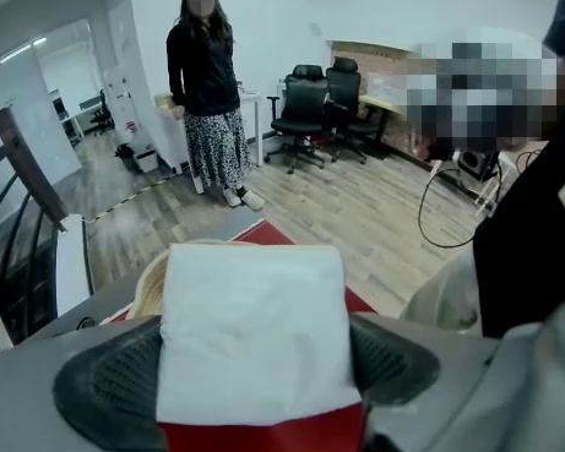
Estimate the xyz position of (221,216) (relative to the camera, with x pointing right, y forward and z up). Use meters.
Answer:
(-0.515, 1.500, 0.083)

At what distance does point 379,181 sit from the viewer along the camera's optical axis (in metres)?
1.989

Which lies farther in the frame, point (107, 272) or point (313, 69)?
point (313, 69)

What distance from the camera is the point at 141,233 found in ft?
4.203

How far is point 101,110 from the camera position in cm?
313.6

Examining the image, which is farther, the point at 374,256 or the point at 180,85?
the point at 374,256

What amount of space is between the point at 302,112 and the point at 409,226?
167.0 cm

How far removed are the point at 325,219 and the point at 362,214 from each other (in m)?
0.360

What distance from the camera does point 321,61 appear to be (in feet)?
8.015

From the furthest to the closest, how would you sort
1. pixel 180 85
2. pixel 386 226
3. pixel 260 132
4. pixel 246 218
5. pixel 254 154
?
pixel 254 154
pixel 260 132
pixel 386 226
pixel 180 85
pixel 246 218

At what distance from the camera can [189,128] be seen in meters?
1.127

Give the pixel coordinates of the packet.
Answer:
[254, 326]

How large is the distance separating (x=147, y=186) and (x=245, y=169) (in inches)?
47.51

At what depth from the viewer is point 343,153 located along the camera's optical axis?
7.859 feet

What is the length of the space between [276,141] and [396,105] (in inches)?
65.80

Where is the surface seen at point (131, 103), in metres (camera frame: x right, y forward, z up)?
(-2.105, 1.829, 1.794)

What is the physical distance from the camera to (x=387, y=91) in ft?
6.202

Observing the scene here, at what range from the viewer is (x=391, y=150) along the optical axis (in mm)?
2550
